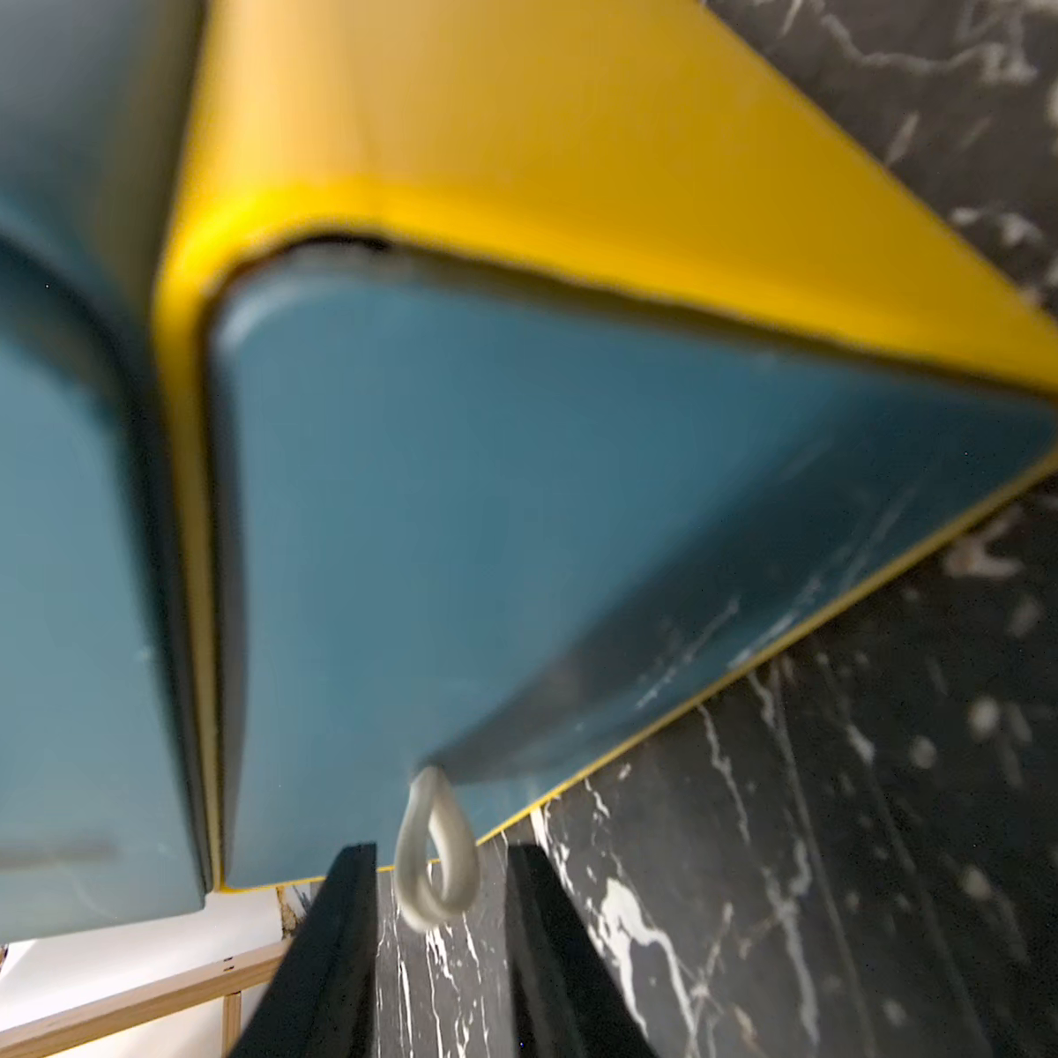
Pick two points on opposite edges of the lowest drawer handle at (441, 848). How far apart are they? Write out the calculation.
True span ≈ 1.2 cm
Edge pixels: (396, 848), (476, 848)
Span in pixels = 476 - 396 = 80 px
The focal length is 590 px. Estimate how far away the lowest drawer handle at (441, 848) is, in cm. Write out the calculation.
Depth = focal length * true span / span in pixels = 590 * 1.2 / 80 = 8.8 cm
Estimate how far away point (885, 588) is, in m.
0.071
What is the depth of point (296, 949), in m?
0.071
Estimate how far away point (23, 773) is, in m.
0.073
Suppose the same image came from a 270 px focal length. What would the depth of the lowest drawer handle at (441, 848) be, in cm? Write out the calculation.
Depth = focal length * true span / span in pixels = 270 * 1.2 / 80 = 4.0 cm
